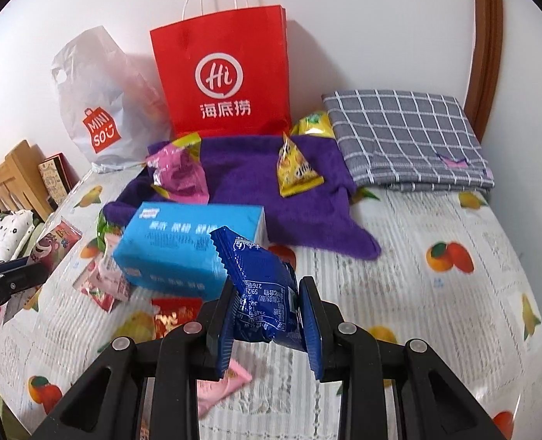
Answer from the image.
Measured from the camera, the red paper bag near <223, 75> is 34.0 centimeters away.
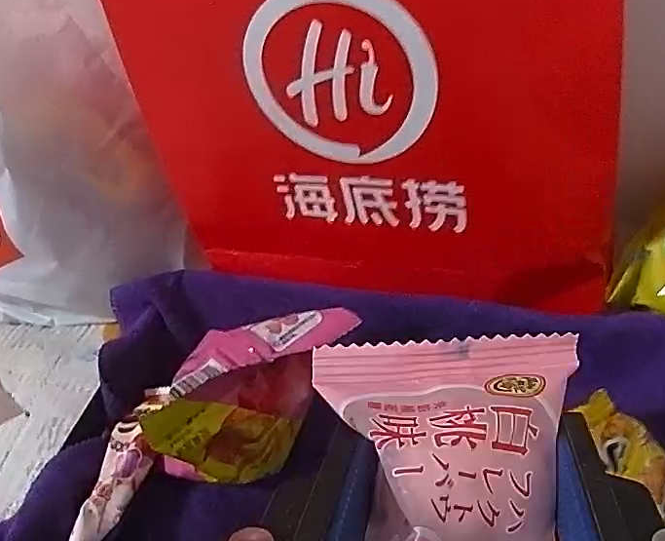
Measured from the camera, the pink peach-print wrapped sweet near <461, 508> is 9.4 centimeters away.
